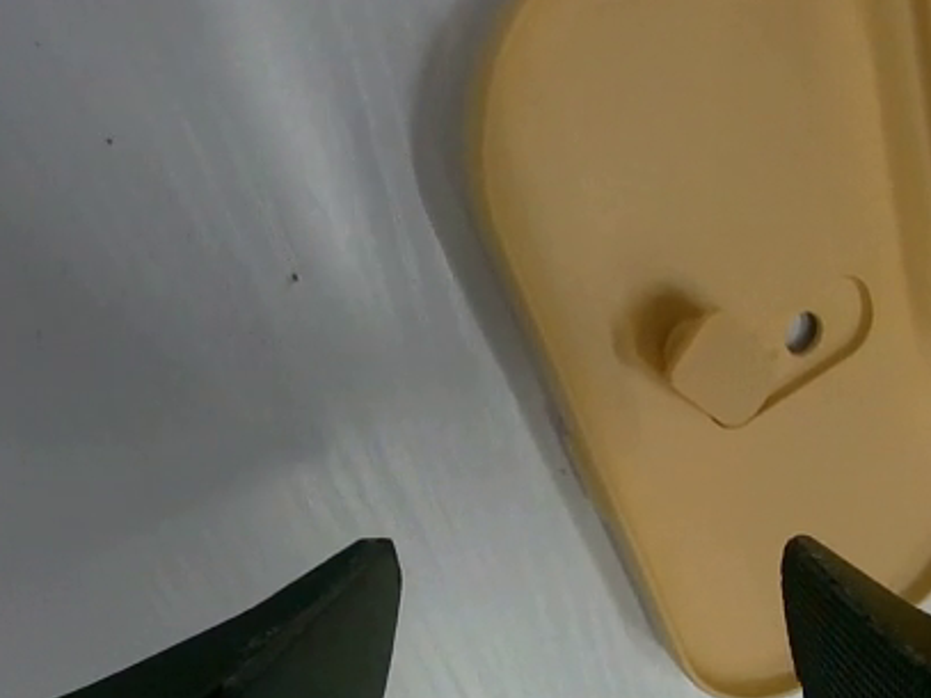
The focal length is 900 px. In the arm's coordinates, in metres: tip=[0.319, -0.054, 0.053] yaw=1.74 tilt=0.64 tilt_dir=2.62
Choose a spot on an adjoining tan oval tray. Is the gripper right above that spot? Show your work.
Adjoining tan oval tray: pixel (719, 186)
Spot straight below the gripper: (500, 472)
Offset right in the image ≈ 0.046 m
Offset up in the image ≈ 0.055 m
Image right, in the arm's axes = (cos(yaw), sin(yaw)) = (cos(1.74), sin(1.74)) = (-0.168, 0.986)
Image up, in the arm's axes = (-sin(yaw), cos(yaw)) = (-0.986, -0.168)
Move = offset right × image right + offset up × image up = 0.046 × (-0.168, 0.986) + 0.055 × (-0.986, -0.168) = (-0.062, 0.036) m
Goal = tip + move = (0.319, -0.054) + (-0.062, 0.036) = (0.257, -0.018) m
Distance to move = √((-0.062)² + 0.036²) = 0.072 m
Lined up (within 0.02 m)? 0.072 ≥ 0.02, so no
